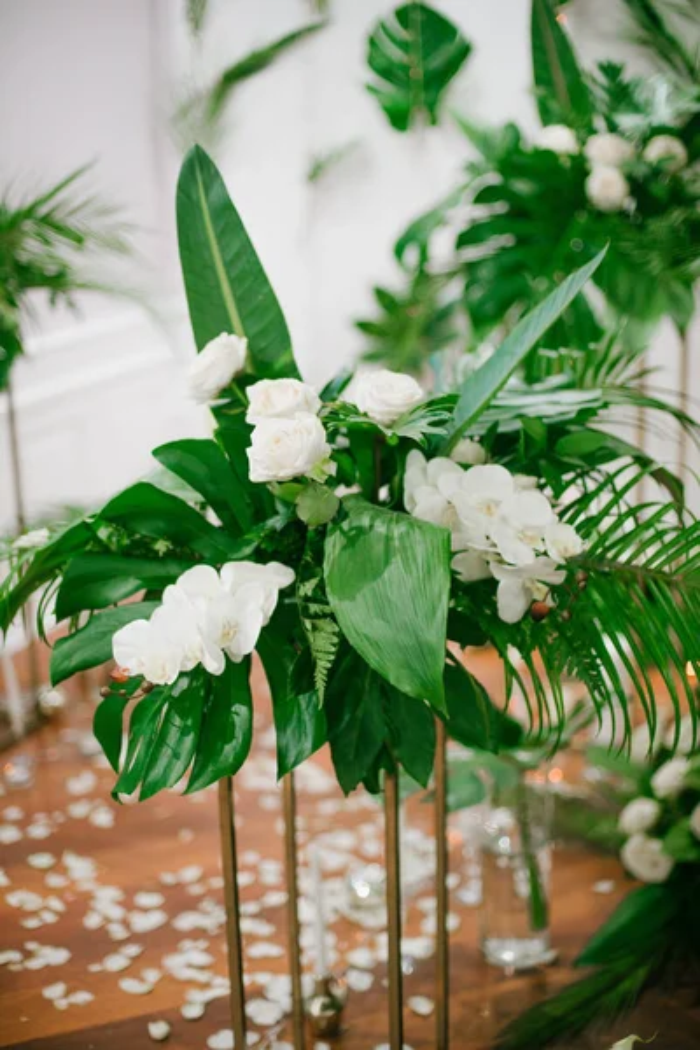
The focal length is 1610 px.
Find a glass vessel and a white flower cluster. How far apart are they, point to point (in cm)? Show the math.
Glass vessel: at (517, 870), depth ≈ 191.6 cm
White flower cluster: at (202, 622), depth ≈ 133.4 cm
Gap across the image ≈ 46.1 cm
Depth gap = 191.6 − 133.4 = 58.2 cm
Distance = √(gap across the image² + depth gap²) = √(46.1² + 58.2²) = 74.2 cm
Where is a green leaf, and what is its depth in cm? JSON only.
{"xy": [226, 272], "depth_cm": 149.6}
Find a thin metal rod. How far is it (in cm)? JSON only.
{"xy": [440, 889], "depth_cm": 155.1}
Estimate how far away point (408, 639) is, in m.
1.277
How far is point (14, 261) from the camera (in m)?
2.259
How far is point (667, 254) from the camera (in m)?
2.201
